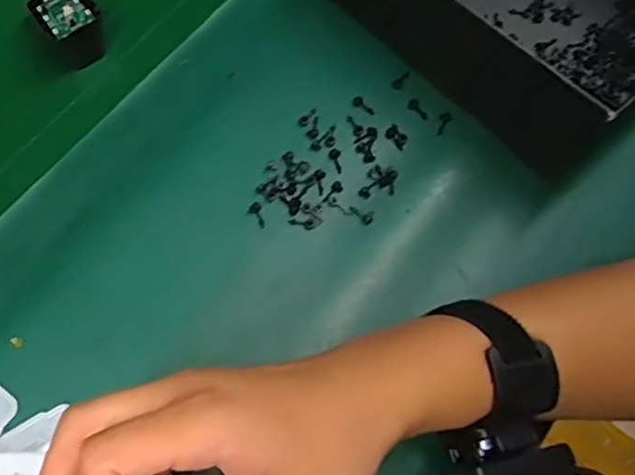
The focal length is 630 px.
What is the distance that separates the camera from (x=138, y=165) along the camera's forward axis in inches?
16.56

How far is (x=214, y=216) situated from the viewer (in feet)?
1.375

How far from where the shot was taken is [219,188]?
1.390 feet

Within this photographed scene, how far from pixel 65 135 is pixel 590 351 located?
1.148 ft

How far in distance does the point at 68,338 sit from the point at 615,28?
1.470ft

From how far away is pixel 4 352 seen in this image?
380mm

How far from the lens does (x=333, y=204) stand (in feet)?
1.409

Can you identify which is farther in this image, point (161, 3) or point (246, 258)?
point (161, 3)

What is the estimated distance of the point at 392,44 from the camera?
1.516ft

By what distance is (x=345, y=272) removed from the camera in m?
0.413

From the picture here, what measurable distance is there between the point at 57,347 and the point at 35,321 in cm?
2.2

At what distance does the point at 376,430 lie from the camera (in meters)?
0.284

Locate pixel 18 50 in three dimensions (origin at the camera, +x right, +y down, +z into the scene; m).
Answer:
(-0.234, -0.146, 0.462)

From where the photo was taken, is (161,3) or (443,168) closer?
(443,168)

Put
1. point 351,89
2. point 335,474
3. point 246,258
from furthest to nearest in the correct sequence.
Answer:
1. point 351,89
2. point 246,258
3. point 335,474

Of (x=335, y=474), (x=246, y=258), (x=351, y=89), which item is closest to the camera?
(x=335, y=474)

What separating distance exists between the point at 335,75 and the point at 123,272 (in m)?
0.205

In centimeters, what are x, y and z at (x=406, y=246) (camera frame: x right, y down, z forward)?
(5.6, 0.5, 42.2)

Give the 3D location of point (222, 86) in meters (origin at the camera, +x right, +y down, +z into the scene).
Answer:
(-0.068, -0.109, 0.441)

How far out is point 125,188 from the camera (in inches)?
16.35

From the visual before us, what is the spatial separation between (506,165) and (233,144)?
0.188 meters

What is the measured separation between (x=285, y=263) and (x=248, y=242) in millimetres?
27

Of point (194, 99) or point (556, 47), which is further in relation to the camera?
point (556, 47)
